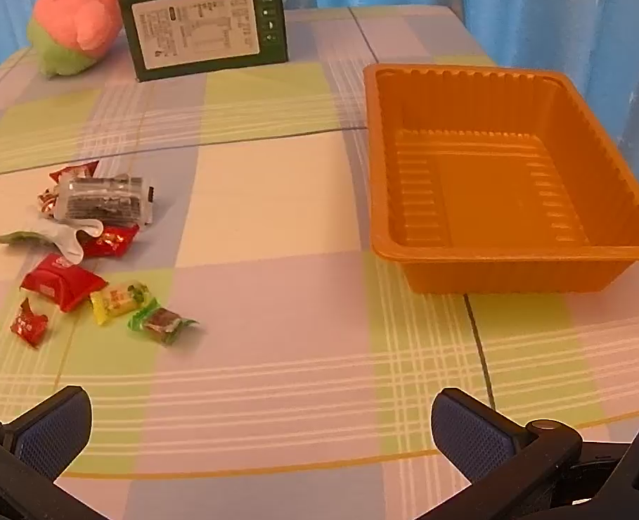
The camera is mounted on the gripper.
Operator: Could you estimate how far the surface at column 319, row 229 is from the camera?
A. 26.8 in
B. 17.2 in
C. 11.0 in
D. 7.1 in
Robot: B
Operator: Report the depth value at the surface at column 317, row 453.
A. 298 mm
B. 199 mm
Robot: A
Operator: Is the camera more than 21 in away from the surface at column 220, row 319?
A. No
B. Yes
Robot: A
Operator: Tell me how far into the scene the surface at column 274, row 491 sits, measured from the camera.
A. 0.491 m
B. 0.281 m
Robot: B
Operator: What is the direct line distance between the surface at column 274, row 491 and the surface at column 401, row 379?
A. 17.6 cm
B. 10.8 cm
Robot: B
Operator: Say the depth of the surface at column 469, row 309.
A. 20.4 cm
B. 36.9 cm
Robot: B
